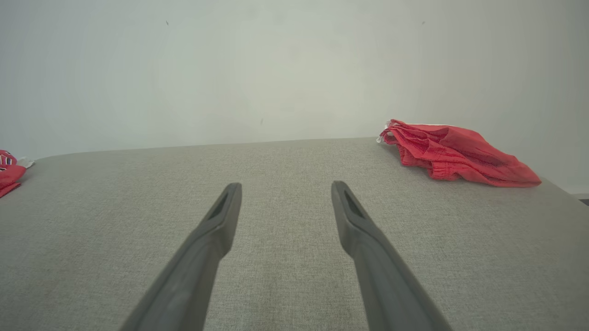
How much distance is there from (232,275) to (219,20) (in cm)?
55.6

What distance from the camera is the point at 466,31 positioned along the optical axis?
0.482m

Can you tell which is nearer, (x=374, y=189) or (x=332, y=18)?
(x=374, y=189)

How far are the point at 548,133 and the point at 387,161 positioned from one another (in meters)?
0.597

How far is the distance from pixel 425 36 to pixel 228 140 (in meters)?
0.545

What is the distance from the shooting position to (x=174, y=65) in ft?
1.804

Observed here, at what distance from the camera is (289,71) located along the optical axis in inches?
21.42

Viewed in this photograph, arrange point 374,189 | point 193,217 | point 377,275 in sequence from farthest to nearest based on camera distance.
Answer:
point 374,189, point 193,217, point 377,275

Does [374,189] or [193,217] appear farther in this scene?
[374,189]

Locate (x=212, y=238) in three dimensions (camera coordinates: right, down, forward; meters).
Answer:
(-0.030, 0.020, 0.081)

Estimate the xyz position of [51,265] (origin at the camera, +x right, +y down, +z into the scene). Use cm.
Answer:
(-25.2, 8.5, 21.7)

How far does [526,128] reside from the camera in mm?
574

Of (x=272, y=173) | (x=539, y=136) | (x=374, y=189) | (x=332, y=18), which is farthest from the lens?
(x=539, y=136)

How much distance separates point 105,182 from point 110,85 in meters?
0.402

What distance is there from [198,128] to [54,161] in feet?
1.026

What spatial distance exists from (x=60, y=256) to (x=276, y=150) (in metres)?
0.318

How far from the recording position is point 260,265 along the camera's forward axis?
0.673 feet

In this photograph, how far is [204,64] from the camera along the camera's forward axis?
0.545m

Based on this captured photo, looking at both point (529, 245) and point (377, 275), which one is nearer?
point (377, 275)

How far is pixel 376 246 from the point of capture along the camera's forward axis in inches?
2.98

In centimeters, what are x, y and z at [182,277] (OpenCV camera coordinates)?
(-3.2, 2.7, 6.3)

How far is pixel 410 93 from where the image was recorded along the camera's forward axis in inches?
21.80

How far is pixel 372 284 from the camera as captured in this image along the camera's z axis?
0.068 metres
